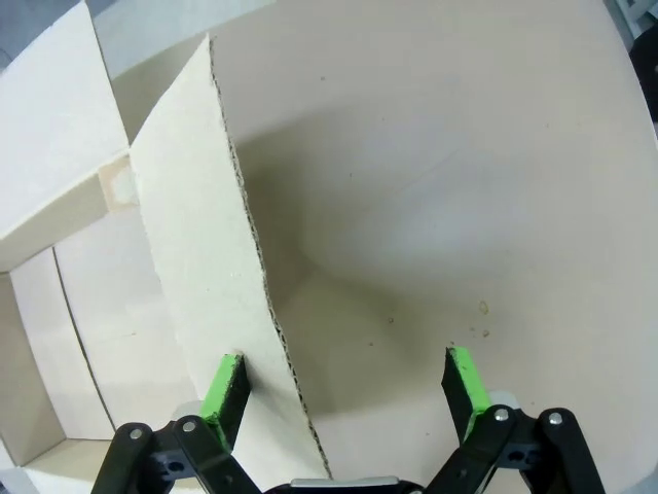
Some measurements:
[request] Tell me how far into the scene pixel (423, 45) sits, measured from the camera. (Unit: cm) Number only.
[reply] 26.9
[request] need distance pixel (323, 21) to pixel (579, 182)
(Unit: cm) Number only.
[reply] 25.8
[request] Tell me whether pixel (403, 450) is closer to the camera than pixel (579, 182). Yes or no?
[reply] no
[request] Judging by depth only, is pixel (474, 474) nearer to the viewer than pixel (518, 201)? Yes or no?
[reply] yes
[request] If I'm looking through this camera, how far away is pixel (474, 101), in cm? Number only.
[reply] 26.7
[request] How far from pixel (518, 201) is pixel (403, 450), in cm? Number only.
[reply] 23.6
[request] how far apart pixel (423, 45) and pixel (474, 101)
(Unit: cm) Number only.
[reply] 6.4
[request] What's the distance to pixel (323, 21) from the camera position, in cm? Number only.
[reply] 28.1
